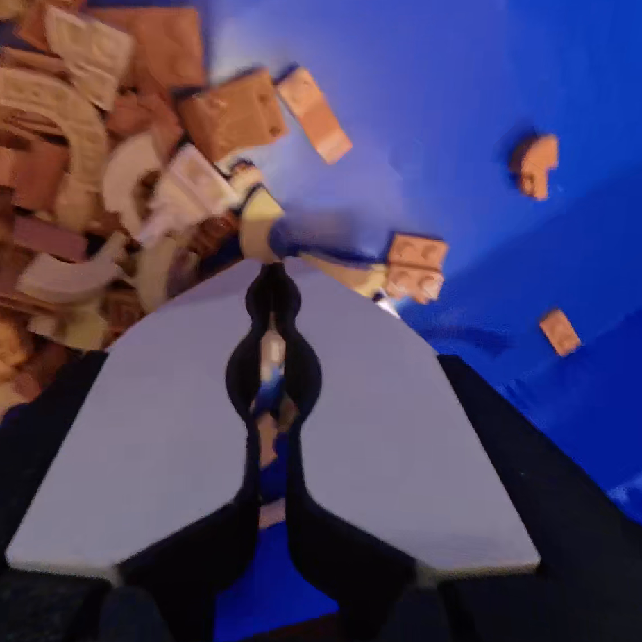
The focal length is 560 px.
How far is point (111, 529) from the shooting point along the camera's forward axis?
6.6cm

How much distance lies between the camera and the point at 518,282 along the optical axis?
0.179 m

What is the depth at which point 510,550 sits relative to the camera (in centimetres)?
6.9

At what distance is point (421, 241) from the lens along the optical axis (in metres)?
0.159

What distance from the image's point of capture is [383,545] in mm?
67

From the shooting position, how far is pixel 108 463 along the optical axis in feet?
0.242

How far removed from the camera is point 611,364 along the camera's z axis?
18.8 cm

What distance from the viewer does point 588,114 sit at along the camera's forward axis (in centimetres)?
15.9

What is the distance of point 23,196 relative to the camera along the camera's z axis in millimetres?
117
